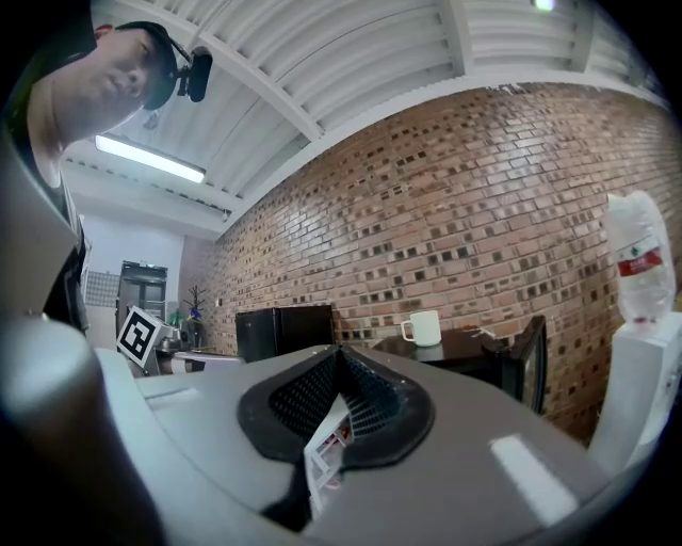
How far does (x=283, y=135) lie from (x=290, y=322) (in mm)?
1712

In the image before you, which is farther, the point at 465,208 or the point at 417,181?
the point at 417,181

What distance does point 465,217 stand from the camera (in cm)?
61.6

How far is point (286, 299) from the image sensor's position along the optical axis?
1.13 metres

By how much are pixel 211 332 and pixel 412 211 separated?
2.90 m

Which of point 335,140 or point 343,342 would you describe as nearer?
point 343,342

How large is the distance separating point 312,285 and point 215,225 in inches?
82.30

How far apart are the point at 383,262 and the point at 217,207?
2640mm

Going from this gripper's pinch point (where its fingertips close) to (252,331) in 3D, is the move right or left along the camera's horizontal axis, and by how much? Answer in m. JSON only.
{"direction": "left", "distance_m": 0.409}

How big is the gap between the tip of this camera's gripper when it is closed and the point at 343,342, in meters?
0.82

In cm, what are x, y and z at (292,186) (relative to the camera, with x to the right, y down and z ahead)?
(-42.8, -72.5, 129.2)

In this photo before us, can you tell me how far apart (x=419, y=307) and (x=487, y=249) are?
402 millimetres

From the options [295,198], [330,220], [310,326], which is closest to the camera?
[310,326]

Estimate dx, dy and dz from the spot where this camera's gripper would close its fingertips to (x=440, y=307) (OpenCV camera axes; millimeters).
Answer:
(441, 117, 525)

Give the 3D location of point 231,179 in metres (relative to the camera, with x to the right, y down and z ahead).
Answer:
(-1.381, -1.124, 1.651)

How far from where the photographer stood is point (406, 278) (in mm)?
729

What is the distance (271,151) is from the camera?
1.43 metres

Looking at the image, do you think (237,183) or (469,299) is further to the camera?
(237,183)

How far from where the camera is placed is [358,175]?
948 mm

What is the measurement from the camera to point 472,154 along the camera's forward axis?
0.60 m

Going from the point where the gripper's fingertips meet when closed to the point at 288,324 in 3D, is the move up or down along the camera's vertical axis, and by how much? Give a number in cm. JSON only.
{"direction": "down", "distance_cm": 17.9}

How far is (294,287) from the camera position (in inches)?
43.33

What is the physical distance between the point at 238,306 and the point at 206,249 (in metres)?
1.93

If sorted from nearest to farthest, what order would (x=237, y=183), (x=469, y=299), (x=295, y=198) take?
1. (x=469, y=299)
2. (x=295, y=198)
3. (x=237, y=183)

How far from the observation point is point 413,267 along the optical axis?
717 millimetres

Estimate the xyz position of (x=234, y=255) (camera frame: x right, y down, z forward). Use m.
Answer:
(-1.263, -0.160, 1.711)

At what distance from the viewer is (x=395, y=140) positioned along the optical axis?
0.84 meters
